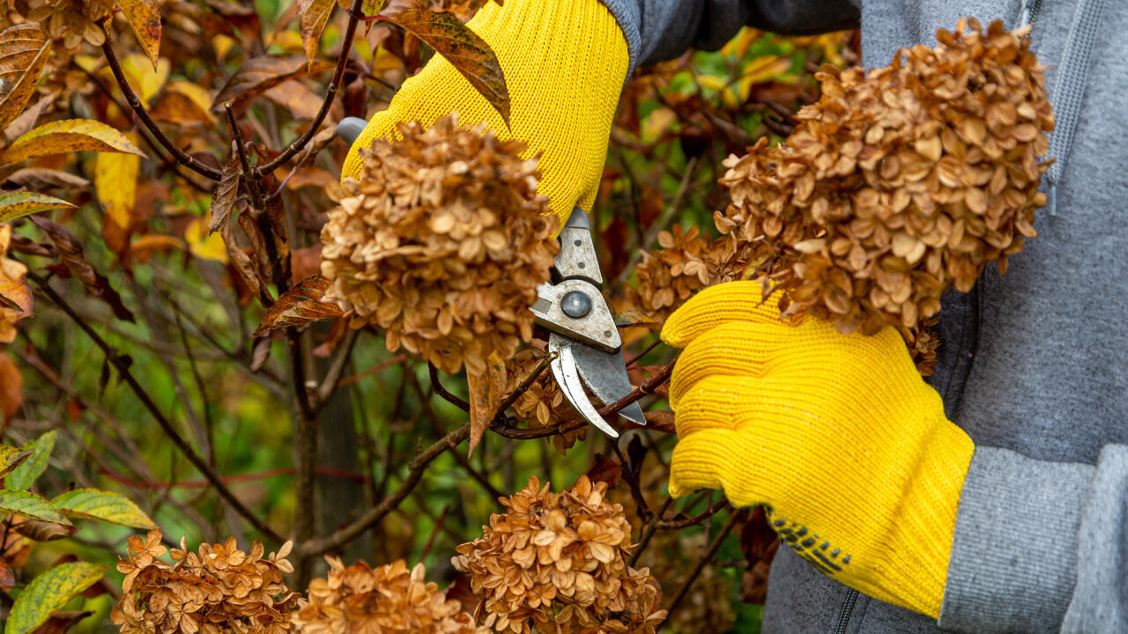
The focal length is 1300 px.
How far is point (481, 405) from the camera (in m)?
0.494
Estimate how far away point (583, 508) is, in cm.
52.1
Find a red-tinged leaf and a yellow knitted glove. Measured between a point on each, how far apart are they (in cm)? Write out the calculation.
Red-tinged leaf: pixel (459, 52), depth: about 50.7 cm
Yellow knitted glove: pixel (820, 440), depth: about 49.3 cm
Gap in the image plane: about 20.4 cm
Depth gap = 50.7 - 49.3 = 1.4 cm
Distance = sqrt(gap in the image plane^2 + depth gap^2) = sqrt(20.4^2 + 1.4^2) = 20.4 cm
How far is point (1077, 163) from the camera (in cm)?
50.5
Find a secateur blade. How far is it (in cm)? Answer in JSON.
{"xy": [573, 381], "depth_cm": 55.3}
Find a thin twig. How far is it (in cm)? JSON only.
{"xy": [156, 410], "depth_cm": 71.7}
